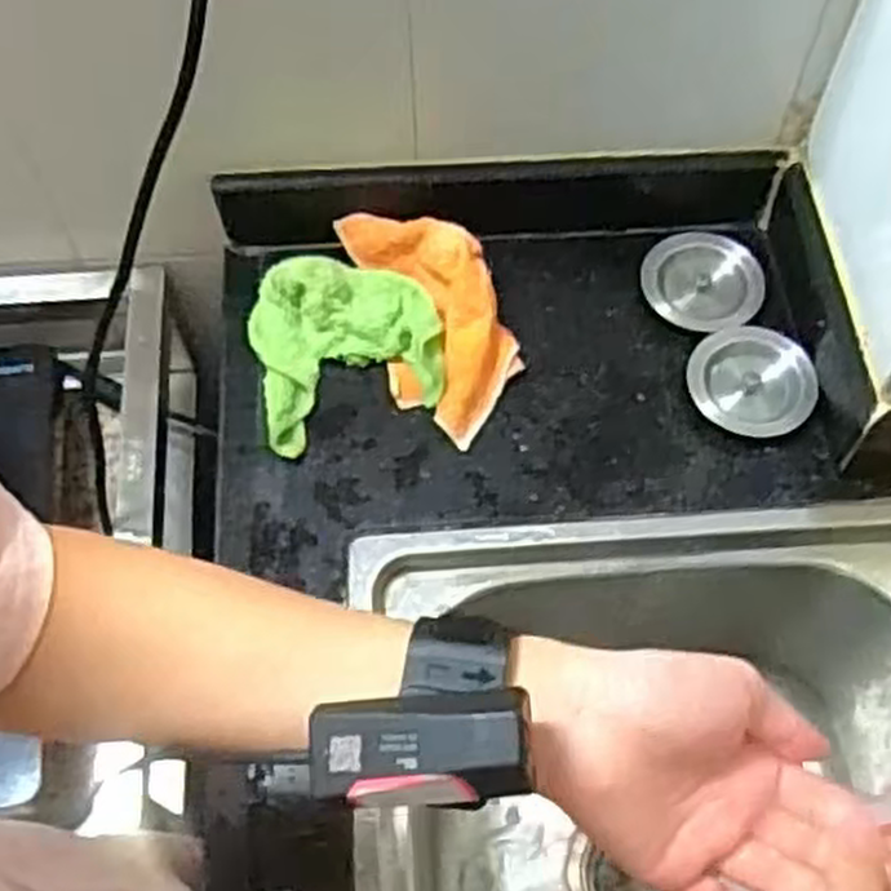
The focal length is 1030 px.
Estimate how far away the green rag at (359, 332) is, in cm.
68.4
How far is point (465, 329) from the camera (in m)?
0.664
